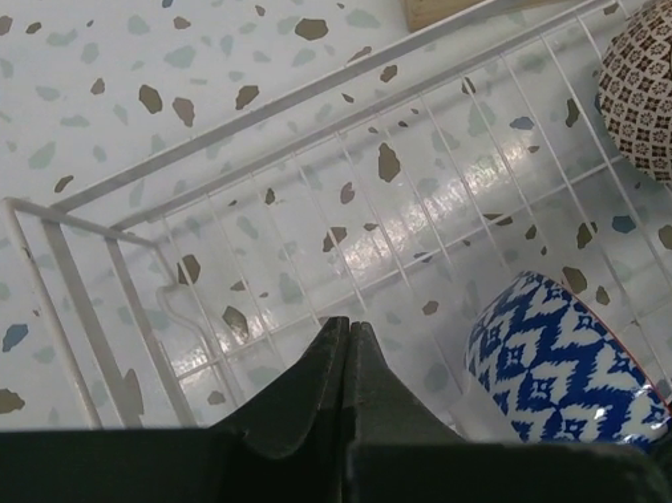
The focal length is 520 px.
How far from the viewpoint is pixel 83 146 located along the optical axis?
1.104 ft

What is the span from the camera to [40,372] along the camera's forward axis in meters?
0.324

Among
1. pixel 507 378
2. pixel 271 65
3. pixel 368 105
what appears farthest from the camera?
pixel 271 65

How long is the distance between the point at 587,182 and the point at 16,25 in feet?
1.254

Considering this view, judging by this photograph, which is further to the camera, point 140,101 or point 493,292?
point 140,101

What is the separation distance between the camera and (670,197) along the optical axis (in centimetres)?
31.8

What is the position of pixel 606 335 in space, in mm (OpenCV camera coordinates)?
(88, 27, 162)

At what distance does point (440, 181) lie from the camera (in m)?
0.326

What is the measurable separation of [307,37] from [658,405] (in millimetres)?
290

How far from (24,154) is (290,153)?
0.166 metres

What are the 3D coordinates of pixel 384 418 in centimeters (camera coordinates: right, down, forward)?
(0.8, 2.6, 8.1)

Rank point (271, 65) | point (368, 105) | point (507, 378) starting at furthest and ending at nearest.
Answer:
1. point (271, 65)
2. point (368, 105)
3. point (507, 378)

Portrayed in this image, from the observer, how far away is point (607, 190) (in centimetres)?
32.0

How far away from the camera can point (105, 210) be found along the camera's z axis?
0.333 metres

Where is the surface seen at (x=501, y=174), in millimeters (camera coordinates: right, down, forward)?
(106, -49, 324)

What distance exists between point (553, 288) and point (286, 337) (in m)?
0.179

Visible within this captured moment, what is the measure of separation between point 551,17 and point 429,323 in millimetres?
205

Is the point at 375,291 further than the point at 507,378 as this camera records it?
Yes

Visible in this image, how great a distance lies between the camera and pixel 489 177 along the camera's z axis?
1.064 ft

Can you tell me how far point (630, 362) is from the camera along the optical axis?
6.12 inches

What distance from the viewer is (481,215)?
1.052ft

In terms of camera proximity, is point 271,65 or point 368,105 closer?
point 368,105

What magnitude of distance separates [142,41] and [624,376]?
0.335 meters
